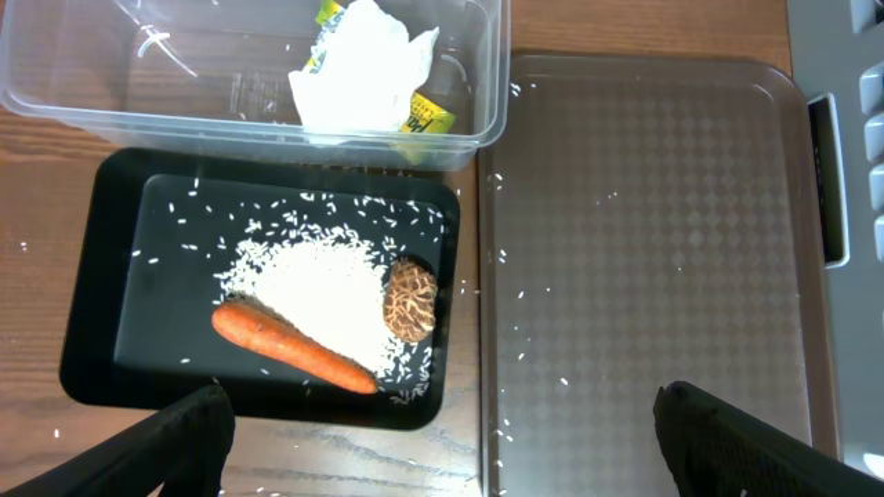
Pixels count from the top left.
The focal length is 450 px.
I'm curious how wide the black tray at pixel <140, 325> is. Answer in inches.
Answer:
Approximately 10.9 inches.
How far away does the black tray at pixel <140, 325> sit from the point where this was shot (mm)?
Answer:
Approximately 353 millimeters.
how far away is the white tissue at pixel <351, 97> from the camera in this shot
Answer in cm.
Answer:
Approximately 34.2 centimeters.
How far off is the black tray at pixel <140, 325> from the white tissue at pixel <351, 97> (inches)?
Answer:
Approximately 9.7 inches.
